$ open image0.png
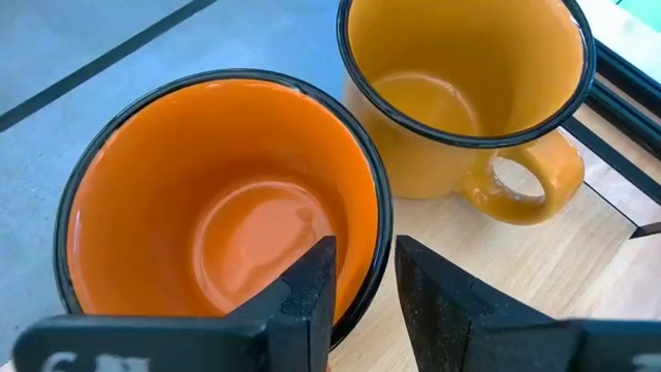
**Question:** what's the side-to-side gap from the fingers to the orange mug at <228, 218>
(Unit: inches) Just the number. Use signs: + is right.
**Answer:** -2.3

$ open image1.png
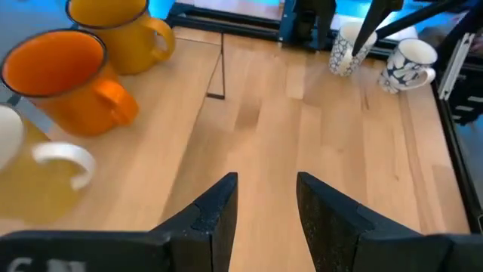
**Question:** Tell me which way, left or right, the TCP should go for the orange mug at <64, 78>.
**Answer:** left

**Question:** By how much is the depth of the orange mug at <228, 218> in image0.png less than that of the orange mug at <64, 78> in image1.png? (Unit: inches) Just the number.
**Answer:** 6.6

